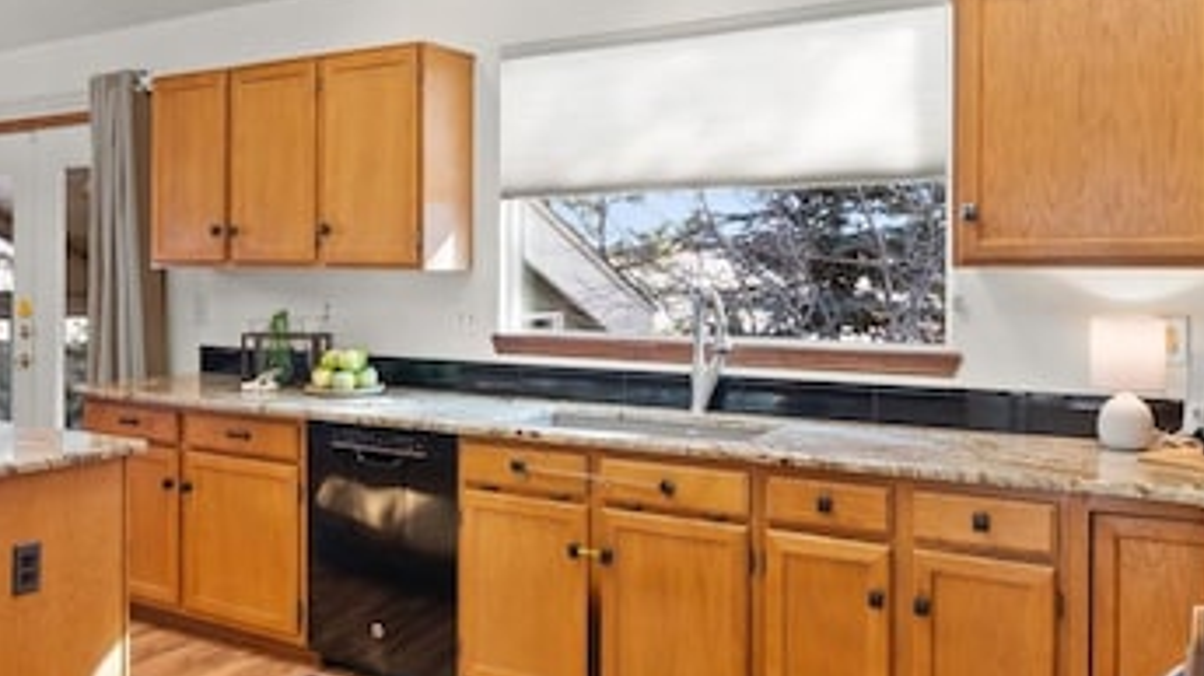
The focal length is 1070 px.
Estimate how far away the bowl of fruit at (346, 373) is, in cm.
400.0
